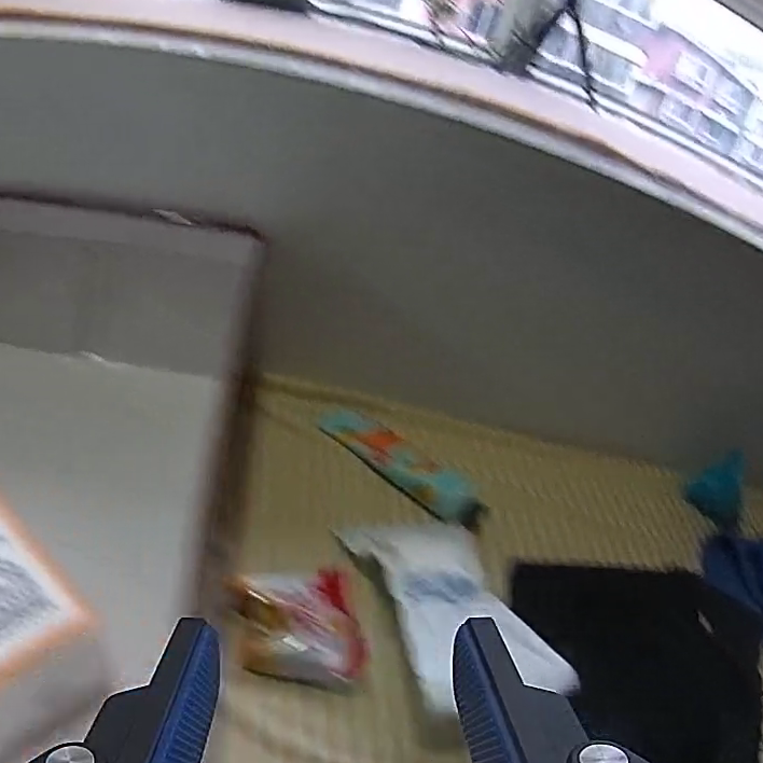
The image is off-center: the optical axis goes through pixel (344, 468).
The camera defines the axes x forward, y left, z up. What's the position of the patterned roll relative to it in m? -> (0.377, -0.039, -0.001)
